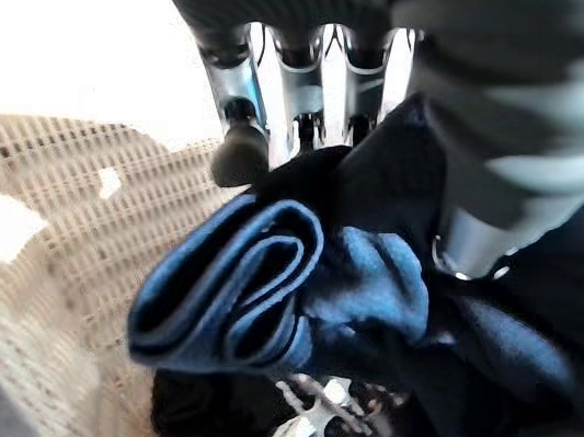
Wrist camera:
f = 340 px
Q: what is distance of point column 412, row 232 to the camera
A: approximately 4.0 in
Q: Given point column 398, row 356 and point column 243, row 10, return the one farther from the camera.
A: point column 398, row 356
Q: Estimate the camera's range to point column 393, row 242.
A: approximately 4.3 in
